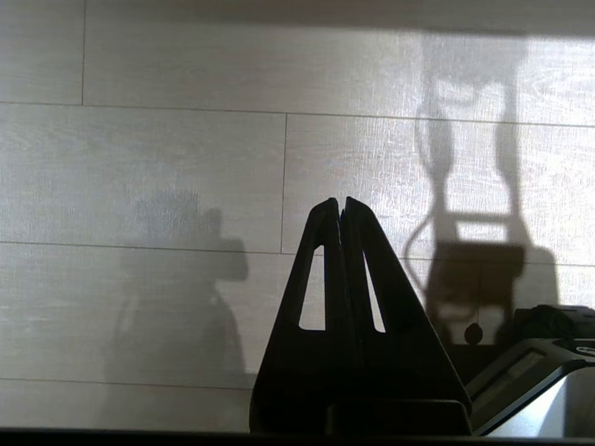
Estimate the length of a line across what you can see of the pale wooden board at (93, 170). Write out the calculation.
Real size ≈ 18.9 cm
Endpoints: (91, 243), (96, 107)
Apparent size = sqrt((96 - 91)^2 + (243 - 107)^2) = 136 px
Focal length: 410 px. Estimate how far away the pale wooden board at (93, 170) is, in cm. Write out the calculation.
Distance = focal length * real size / apparent size = 410 * 18.9 / 136 = 57.0 cm
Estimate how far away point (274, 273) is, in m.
0.565
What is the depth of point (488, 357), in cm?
56.8
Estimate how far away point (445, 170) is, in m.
0.559
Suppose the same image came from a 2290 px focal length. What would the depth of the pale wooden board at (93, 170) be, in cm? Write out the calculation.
Distance = focal length * real size / apparent size = 2290 * 18.9 / 136 = 318.2 cm
